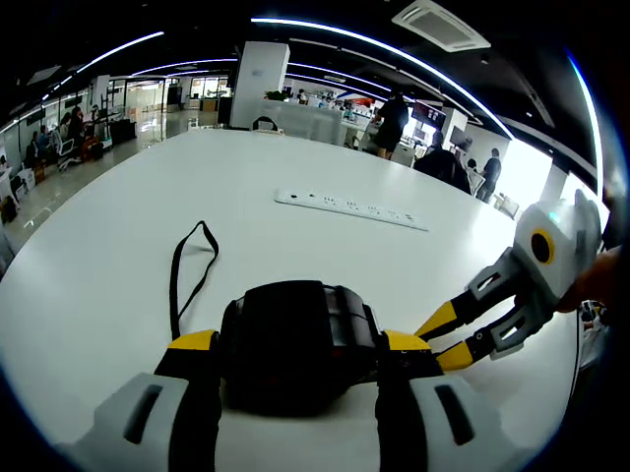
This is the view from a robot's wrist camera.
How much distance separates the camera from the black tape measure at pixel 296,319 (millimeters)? 76 millimeters.
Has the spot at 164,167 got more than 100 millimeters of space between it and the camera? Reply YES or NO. YES.
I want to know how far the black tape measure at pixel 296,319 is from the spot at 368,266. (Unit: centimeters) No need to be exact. 18 centimeters.
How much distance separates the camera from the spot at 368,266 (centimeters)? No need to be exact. 24 centimeters.
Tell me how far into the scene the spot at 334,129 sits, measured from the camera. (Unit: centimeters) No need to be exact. 90 centimeters.
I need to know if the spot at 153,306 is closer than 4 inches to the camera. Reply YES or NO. NO.
